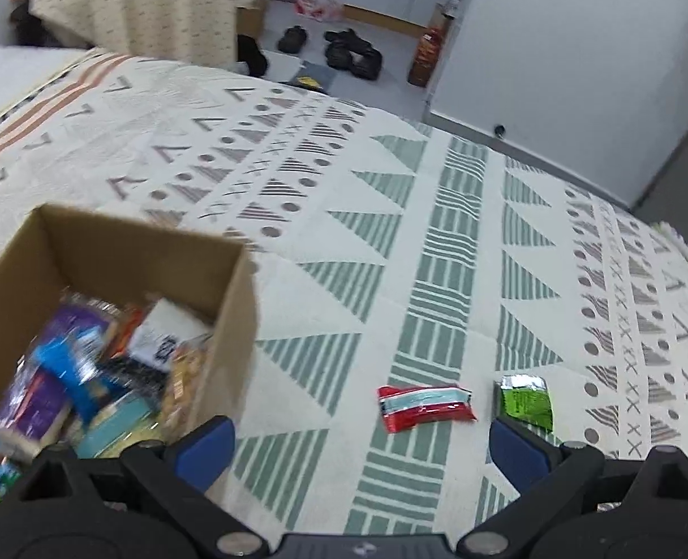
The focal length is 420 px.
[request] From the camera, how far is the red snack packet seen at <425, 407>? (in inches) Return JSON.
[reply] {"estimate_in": 10.8}
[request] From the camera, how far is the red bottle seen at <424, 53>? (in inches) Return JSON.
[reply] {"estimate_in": 63.9}
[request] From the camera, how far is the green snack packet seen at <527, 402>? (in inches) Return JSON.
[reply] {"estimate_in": 11.1}
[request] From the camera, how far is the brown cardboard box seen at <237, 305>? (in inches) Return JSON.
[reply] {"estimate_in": 8.2}
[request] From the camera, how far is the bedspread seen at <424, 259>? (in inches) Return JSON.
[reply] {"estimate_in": 15.4}
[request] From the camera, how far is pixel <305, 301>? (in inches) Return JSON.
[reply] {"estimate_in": 13.0}
